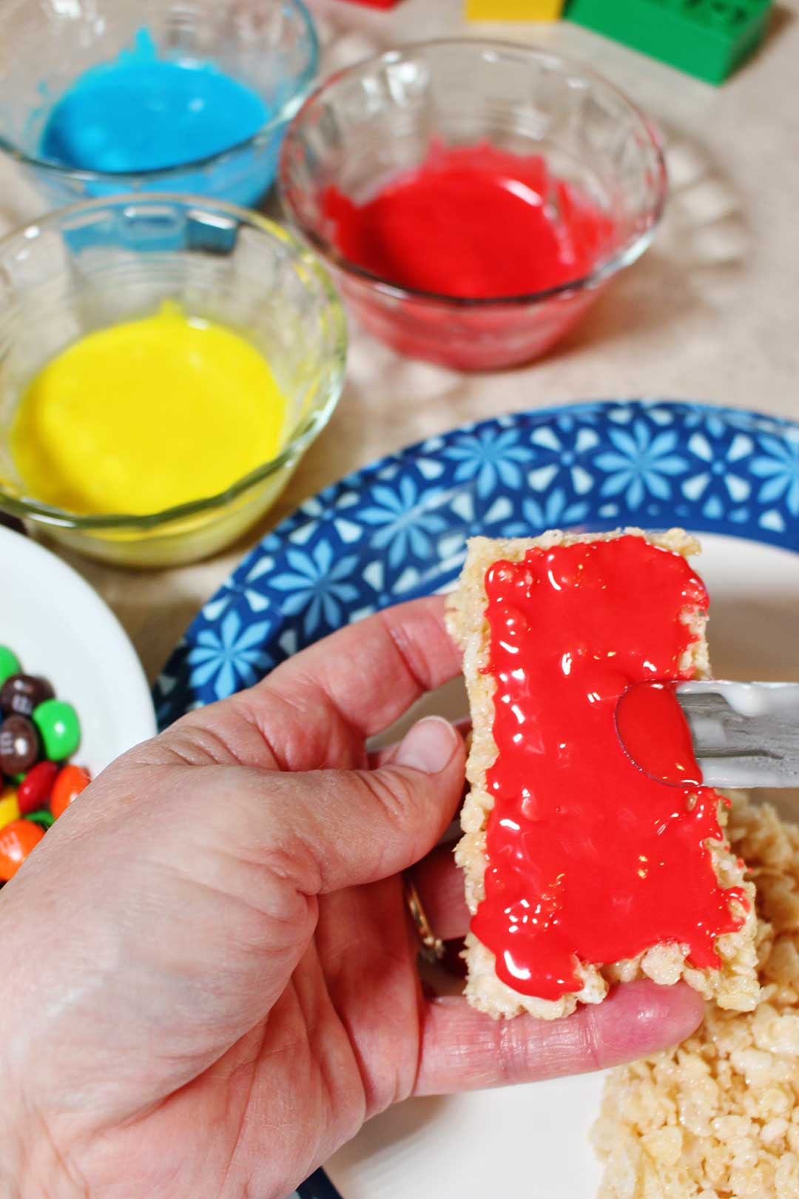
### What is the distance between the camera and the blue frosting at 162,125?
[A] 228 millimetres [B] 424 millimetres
B

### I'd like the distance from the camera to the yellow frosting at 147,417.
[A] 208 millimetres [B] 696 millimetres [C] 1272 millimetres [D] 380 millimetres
D

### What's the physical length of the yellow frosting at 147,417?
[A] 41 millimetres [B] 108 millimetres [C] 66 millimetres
C

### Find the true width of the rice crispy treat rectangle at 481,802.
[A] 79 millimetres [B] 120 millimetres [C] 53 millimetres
C

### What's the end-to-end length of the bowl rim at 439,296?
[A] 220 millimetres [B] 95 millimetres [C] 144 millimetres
B

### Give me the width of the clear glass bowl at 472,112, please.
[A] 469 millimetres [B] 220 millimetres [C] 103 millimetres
C

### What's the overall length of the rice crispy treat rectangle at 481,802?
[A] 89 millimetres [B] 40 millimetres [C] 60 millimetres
A

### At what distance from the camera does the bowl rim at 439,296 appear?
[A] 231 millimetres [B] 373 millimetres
B

